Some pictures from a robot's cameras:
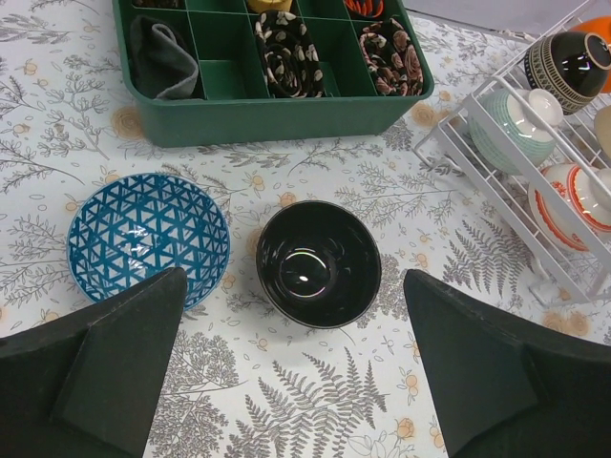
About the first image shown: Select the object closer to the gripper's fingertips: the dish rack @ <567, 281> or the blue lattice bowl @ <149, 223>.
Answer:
the blue lattice bowl
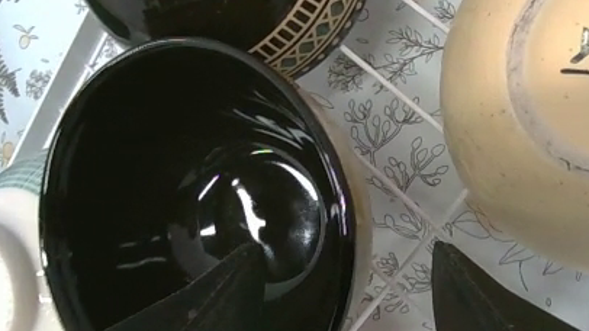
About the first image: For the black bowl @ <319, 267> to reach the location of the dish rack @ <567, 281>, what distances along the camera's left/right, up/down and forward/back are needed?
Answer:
right: 27.3 cm, down: 1.9 cm, forward: 3.8 cm
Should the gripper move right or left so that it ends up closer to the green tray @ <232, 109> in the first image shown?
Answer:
left
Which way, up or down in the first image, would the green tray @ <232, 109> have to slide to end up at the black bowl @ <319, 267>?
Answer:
down
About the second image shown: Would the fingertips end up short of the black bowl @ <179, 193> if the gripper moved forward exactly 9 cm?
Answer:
no
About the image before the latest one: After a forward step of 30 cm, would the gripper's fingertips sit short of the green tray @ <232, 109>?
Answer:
no
